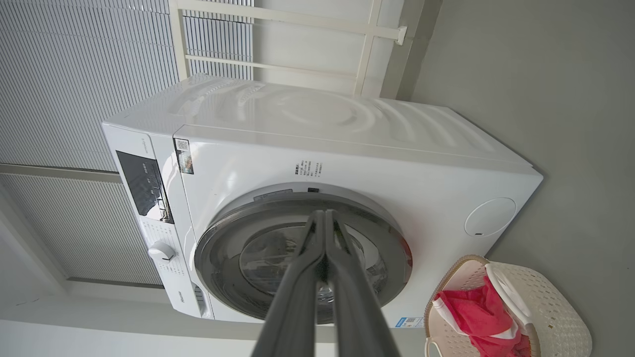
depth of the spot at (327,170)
427 millimeters
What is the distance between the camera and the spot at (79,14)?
1003 millimeters
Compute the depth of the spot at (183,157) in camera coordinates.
415 millimeters
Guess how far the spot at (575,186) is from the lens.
425 millimeters
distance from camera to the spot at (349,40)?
1125 millimeters
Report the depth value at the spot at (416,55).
1051 millimeters
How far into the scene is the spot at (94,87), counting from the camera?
1155 millimeters
